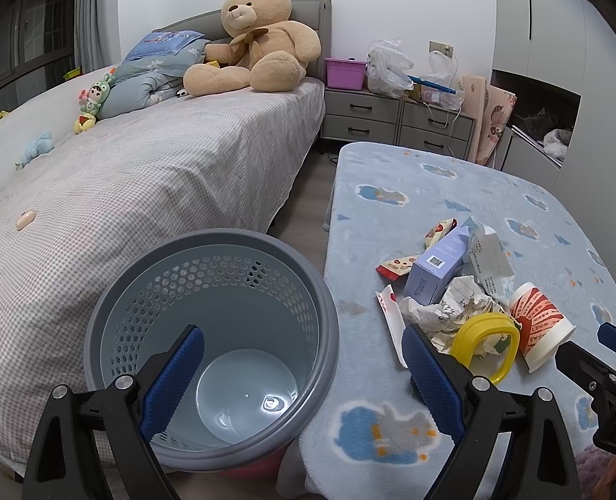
Q1. Does the camera see the spot at column 145, row 221 at a greater distance than the empty grey perforated trash bin seen at column 213, row 338? Answer yes or no.
A1. No.

Q2. what depth is the bed seen at column 141, row 173 at
A2. 34.8 cm.

Q3. Does the gap between the lens and the spot at column 273, row 351 exceed 20 cm? Answer yes or no.
A3. Yes.

